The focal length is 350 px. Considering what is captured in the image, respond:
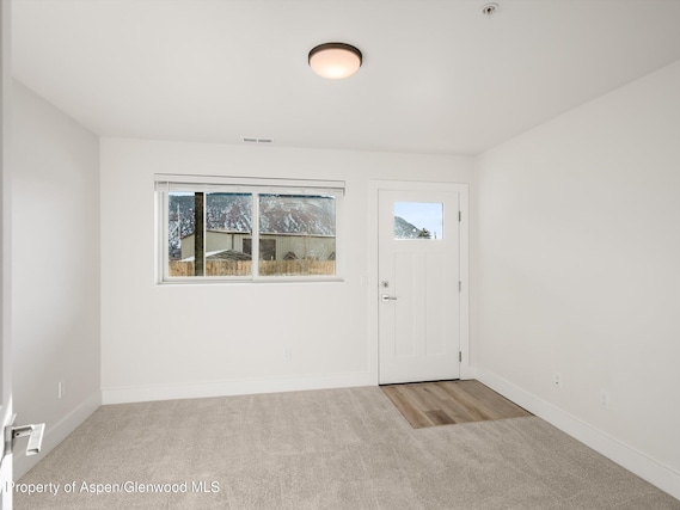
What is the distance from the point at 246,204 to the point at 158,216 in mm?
860

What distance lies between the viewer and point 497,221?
11.8 ft

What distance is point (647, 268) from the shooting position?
7.17ft

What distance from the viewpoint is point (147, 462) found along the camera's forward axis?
234 cm

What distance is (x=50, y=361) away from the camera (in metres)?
2.53

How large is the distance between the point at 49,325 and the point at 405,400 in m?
2.95

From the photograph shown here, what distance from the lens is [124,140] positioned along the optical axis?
3.31 m

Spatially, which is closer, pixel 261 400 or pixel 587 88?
pixel 587 88

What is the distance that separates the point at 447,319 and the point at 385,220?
130cm

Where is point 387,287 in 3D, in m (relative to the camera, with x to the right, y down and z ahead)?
(0.52, 0.35, 3.79)

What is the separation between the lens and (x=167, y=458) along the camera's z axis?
2.40 m

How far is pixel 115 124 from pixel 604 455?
448 centimetres

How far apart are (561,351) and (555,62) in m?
2.10

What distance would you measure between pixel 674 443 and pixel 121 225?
4.39m

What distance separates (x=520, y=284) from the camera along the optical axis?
10.7ft

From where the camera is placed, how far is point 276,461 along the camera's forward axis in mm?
2366

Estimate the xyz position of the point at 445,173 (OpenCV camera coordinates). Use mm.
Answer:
(1169, -900, 3909)

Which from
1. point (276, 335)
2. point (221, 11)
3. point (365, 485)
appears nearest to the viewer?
point (221, 11)

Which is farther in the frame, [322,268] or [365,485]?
[322,268]

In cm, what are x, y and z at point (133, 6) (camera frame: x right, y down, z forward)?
(-91, -109, 155)

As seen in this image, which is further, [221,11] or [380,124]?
[380,124]

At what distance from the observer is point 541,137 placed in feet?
9.77

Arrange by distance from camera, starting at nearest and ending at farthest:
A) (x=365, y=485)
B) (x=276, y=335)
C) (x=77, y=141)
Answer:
(x=365, y=485) < (x=77, y=141) < (x=276, y=335)
